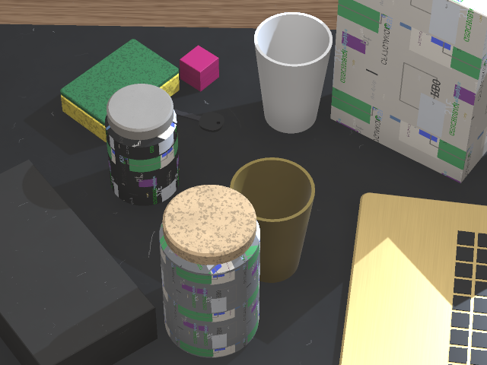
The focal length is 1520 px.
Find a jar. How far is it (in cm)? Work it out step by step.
Pixel: (142, 144)
Opposite edges: (139, 83), (145, 205)
Apparent size = √((145 - 139)² + (205 - 83)²) = 122 px
Physical size ≈ 11.9 cm
Distance = focal length · physical size / apparent size = 1520 · 11.9 / 122 = 148.3 cm
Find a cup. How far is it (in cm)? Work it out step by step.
Pixel: (292, 82)
Opposite edges: (293, 12), (293, 132)
Apparent size = 132 - 12 = 120 px
Physical size ≈ 12.1 cm
Distance = focal length · physical size / apparent size = 1520 · 12.1 / 120 = 153.3 cm
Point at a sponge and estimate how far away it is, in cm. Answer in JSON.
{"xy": [112, 77], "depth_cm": 153.2}
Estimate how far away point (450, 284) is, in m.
1.385
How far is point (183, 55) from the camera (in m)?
1.597
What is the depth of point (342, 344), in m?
1.342
